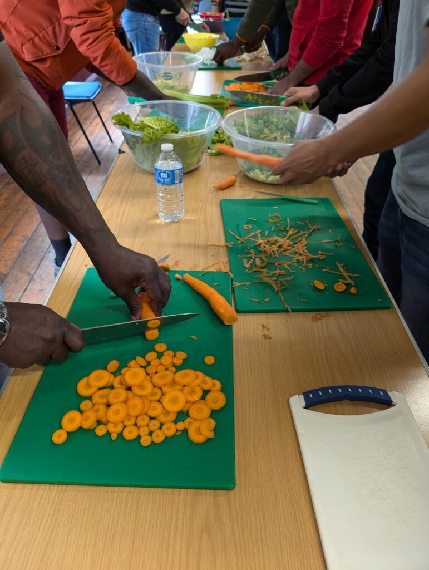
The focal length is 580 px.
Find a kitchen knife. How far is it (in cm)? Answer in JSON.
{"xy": [129, 328], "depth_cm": 100.4}
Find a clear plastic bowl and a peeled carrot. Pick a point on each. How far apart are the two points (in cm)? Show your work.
Clear plastic bowl: at (273, 134), depth: about 153.0 cm
Peeled carrot: at (250, 156), depth: about 137.0 cm
Gap in the image plane: about 11.7 cm
Depth gap = 153.0 - 137.0 = 16.0 cm
Straight-line distance = sqrt(gap in the image plane^2 + depth gap^2) = sqrt(11.7^2 + 16.0^2) = 19.8 cm
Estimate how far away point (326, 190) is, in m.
1.430
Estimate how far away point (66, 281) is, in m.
1.136
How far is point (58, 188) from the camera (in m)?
1.049
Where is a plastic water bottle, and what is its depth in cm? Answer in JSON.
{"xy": [169, 185], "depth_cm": 125.4}
